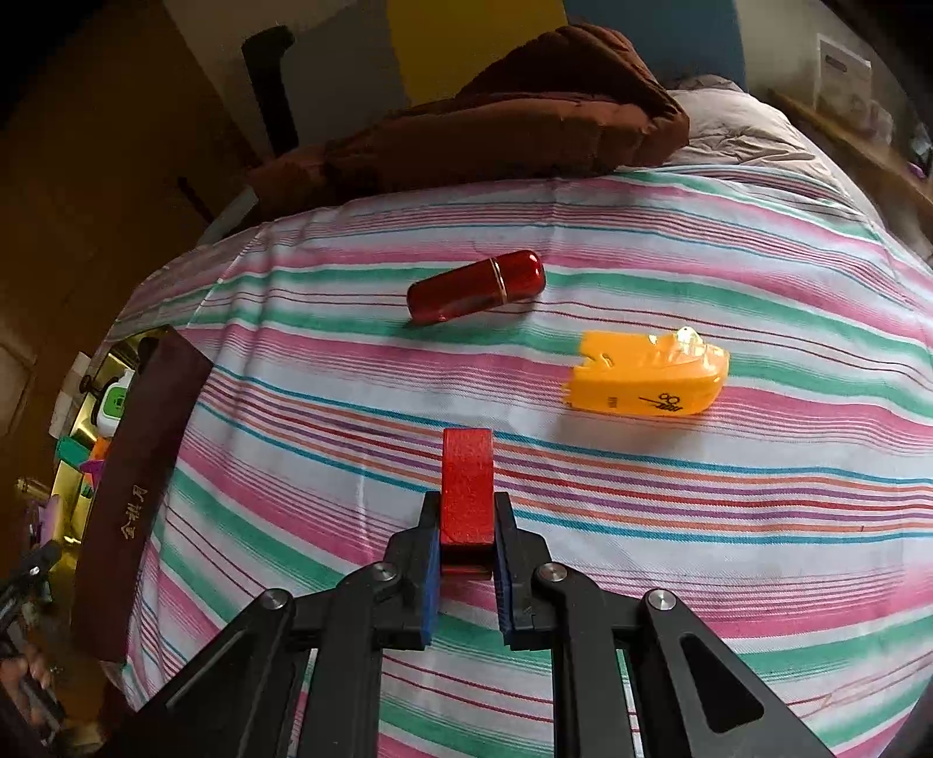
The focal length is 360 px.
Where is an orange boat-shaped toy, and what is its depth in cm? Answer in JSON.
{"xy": [647, 376], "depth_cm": 12.5}
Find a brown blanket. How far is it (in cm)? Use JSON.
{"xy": [501, 116], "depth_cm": 20.8}
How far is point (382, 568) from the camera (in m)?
0.08
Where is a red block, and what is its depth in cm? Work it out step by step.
Location: (466, 487)
Edge pixels: (467, 429), (467, 573)
Size in the image = 573 - 429 = 144 px
Real size ≈ 4.6 cm
Distance = focal length × real size / size in the image = 360 × 4.6 / 144 = 11.5 cm
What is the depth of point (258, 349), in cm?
21.9
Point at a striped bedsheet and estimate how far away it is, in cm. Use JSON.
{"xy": [641, 525], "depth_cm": 12.0}
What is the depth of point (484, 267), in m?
0.17
